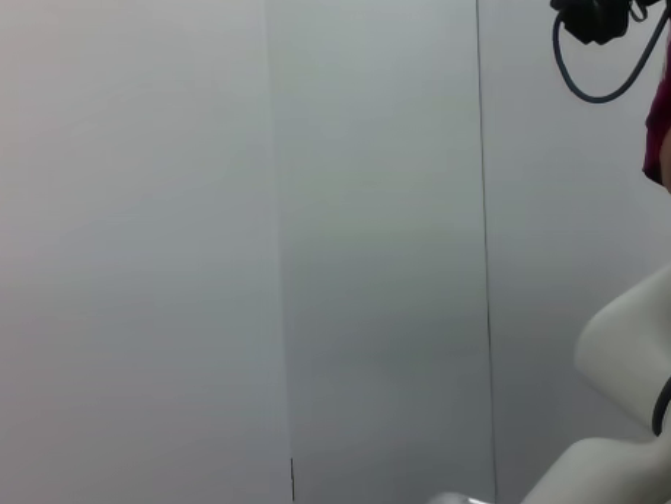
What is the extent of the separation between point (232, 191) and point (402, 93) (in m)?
0.398

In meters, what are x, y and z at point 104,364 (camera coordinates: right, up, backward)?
(-0.216, -0.106, -0.833)

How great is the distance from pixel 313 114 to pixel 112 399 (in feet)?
1.546

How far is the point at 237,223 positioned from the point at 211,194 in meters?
0.038

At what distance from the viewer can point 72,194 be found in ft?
2.683

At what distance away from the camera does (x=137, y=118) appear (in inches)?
32.68

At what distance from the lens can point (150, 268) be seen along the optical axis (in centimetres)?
84.1

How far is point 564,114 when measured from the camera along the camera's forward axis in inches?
50.42

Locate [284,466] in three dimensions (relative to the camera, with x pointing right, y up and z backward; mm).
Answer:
(-51, -214, -892)

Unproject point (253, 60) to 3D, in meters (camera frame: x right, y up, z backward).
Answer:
(-0.079, 0.186, -0.857)

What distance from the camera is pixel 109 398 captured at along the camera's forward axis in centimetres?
83.6

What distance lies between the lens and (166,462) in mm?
856

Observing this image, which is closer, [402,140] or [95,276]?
[95,276]

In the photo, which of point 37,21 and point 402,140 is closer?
point 37,21

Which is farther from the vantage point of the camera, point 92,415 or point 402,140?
point 402,140

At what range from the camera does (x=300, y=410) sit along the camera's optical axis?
1111 mm

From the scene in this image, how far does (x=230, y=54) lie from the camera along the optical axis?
33.49 inches

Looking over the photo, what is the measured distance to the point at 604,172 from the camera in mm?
1304

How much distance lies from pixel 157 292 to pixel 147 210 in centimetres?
7.8

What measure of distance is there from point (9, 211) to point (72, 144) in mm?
82

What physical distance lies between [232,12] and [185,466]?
44.0cm
